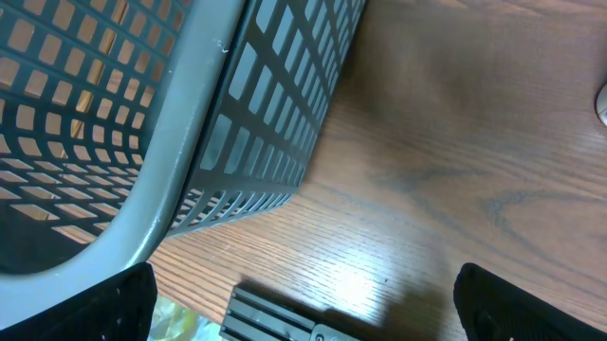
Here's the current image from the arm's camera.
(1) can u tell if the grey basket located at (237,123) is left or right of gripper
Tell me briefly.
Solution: It's left for the grey basket located at (237,123).
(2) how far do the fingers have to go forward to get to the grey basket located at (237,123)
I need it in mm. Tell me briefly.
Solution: 78 mm or so.
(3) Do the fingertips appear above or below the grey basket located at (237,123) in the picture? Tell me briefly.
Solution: In the picture, the fingertips are below the grey basket located at (237,123).
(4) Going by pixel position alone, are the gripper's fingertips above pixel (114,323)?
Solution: Yes.
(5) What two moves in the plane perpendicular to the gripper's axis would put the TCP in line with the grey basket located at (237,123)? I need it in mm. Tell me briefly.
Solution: The gripper should go 33 mm left and 26 mm up.
